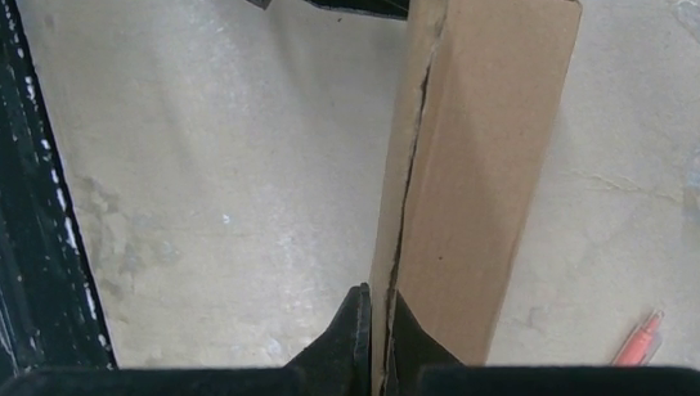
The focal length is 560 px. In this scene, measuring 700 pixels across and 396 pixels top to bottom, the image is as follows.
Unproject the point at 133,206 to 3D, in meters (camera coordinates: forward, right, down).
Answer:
(0.347, -0.131, 0.005)

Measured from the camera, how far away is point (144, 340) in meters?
0.355

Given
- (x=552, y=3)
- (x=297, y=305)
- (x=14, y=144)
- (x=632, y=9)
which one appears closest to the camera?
(x=552, y=3)

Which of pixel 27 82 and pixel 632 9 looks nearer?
pixel 632 9

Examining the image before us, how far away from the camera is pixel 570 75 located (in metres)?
0.288

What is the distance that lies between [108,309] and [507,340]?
0.797 feet

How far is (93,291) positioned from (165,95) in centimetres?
13.1

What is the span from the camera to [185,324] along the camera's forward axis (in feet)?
1.141

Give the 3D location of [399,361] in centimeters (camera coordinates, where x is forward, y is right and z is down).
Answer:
(9.2, 0.8, 2.7)

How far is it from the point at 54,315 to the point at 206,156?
0.143 meters

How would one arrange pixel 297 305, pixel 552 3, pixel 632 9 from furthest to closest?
1. pixel 297 305
2. pixel 632 9
3. pixel 552 3

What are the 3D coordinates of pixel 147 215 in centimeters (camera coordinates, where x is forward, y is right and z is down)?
(34.6, -12.2, 1.0)

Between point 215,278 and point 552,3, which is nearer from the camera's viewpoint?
point 552,3

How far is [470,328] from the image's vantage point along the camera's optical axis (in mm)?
199

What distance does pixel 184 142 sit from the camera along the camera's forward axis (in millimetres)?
336

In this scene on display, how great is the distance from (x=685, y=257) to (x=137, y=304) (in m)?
0.318

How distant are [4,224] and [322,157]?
208 millimetres

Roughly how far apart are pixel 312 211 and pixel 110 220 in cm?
12.8

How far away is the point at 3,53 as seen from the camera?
351mm

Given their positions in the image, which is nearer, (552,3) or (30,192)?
(552,3)

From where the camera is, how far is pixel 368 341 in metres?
0.102

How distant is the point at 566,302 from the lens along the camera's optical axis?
301mm

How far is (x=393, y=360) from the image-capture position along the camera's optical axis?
0.093 metres
